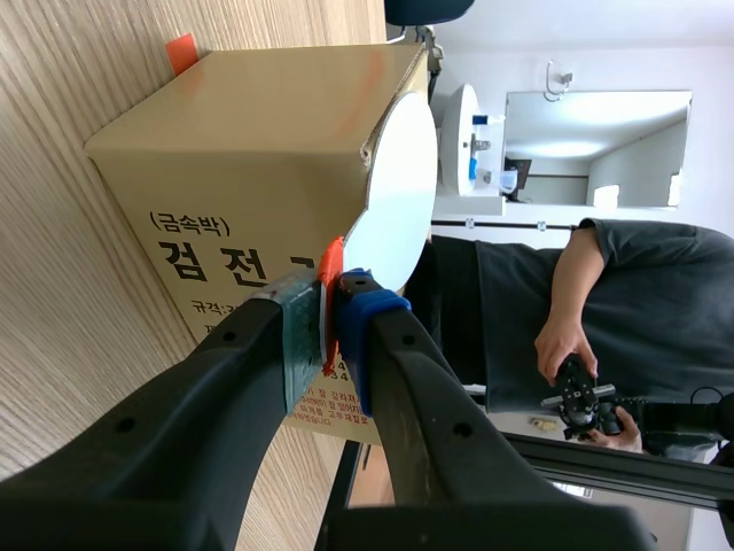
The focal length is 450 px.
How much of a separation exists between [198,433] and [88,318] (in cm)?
12.3

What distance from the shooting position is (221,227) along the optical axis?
160 millimetres

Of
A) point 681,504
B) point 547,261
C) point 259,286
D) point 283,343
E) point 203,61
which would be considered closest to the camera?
point 283,343

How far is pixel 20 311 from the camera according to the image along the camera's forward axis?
0.448 feet

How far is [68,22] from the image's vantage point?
14.3cm

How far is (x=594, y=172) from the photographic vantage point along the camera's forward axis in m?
2.650

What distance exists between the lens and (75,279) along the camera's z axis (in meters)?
0.154

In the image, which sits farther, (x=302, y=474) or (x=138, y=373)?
(x=302, y=474)

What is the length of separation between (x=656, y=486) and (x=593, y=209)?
1737mm

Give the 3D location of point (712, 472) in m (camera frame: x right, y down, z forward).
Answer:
(0.605, 0.357, 0.790)

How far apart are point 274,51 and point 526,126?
2.565 meters

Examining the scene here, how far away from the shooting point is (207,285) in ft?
0.609

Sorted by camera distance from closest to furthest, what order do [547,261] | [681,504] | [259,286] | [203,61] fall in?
[259,286] → [203,61] → [681,504] → [547,261]

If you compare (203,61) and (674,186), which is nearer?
(203,61)

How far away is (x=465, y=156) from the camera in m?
2.197

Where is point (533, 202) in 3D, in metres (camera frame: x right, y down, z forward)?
(0.860, -0.375, 2.407)

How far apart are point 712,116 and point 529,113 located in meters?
0.817

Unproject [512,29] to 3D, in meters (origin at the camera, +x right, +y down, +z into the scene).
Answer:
(0.646, -1.135, 2.076)

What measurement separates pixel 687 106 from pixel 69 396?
2.604 meters

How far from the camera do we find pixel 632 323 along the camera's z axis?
0.996 meters

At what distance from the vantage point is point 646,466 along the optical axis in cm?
81.7

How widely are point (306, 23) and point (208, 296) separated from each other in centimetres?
22.4
